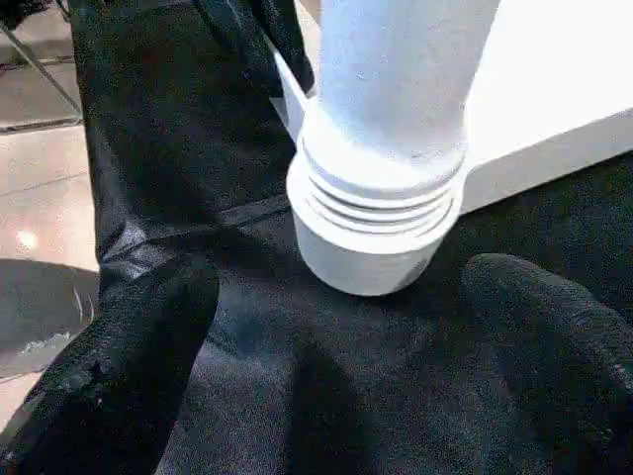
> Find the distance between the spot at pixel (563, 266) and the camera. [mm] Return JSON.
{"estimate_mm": 161}
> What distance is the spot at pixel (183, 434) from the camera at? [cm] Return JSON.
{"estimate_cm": 12.9}
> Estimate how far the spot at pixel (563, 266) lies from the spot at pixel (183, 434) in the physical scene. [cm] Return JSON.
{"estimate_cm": 16.0}
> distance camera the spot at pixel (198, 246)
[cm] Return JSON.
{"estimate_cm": 16.6}
